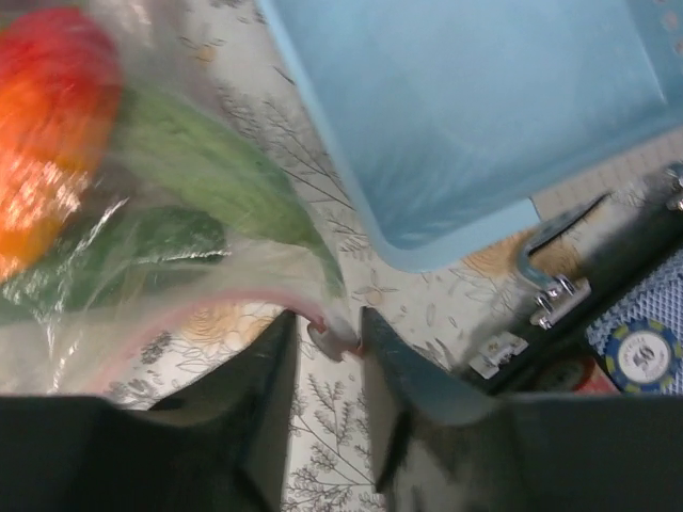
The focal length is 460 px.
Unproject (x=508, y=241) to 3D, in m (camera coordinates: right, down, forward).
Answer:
(0.097, -0.008, 0.271)

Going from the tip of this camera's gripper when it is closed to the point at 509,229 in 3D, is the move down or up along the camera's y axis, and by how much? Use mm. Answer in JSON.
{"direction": "up", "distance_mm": 30}

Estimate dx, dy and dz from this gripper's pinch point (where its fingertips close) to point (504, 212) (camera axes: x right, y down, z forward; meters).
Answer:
(0.069, -0.037, 0.036)

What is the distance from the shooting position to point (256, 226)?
0.207 meters

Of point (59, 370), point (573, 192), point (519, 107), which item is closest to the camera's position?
point (573, 192)

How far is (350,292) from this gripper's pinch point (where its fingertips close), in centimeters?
12.0

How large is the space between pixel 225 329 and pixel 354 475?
0.379 feet

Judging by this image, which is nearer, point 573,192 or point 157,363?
point 573,192

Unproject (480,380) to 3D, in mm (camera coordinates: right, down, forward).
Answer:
(72, 64, 239)

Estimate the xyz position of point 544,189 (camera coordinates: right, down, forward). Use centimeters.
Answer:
(8.1, -2.7, 18.7)

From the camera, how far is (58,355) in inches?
8.49

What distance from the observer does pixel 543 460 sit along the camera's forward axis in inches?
1.22

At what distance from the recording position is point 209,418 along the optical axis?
0.198ft

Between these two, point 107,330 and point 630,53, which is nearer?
point 107,330

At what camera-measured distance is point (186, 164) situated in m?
0.197

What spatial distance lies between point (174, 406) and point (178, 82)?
0.766ft

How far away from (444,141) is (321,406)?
170 mm

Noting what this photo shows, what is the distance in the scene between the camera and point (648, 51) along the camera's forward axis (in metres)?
0.271

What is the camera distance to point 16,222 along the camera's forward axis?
0.169 m

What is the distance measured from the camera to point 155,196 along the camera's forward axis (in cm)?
19.5

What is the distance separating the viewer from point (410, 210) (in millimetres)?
269

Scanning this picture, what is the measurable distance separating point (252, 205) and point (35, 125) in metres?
0.086

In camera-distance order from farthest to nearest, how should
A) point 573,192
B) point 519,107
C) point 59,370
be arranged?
point 519,107 > point 59,370 > point 573,192

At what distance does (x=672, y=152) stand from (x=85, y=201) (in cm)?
23.7

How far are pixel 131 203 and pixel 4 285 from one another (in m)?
0.058

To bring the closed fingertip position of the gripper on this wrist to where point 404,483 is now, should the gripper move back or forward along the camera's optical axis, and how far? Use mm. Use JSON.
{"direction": "back", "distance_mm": 89}

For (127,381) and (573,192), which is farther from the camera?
(127,381)
